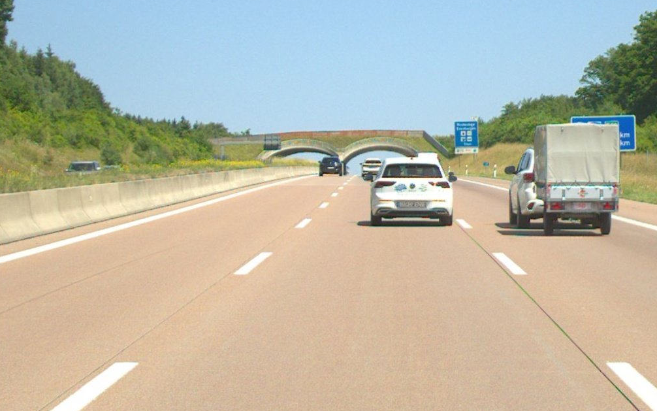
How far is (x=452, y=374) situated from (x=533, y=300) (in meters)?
7.34

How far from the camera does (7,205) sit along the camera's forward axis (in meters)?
37.3

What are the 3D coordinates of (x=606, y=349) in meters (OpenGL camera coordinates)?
(2.11, -1.08, -16.93)

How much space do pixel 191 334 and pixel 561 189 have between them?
24.4 meters

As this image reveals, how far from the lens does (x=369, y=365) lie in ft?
51.0

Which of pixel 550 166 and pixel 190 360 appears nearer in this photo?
pixel 190 360

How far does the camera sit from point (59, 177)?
44.2 meters

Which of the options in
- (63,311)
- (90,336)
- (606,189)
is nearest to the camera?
(90,336)

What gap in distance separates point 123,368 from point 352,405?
254 centimetres

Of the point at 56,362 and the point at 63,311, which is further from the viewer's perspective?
the point at 63,311

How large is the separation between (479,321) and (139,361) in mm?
4571

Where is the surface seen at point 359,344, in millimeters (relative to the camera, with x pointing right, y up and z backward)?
(241, -1070, -17328)

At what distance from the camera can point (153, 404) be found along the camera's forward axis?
13.3 metres

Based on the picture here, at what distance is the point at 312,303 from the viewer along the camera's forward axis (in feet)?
72.0

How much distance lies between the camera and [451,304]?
21858 millimetres

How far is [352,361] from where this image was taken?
16.0 metres

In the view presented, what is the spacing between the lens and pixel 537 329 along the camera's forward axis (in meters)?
18.8

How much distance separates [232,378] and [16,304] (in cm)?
731

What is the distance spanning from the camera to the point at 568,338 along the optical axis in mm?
17946

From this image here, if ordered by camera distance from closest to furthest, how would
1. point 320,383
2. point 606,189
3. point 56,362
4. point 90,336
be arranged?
point 320,383, point 56,362, point 90,336, point 606,189

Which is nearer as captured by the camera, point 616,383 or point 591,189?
point 616,383

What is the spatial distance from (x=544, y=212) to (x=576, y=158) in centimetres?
472

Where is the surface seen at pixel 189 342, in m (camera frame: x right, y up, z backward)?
(-1.07, -1.05, -17.41)
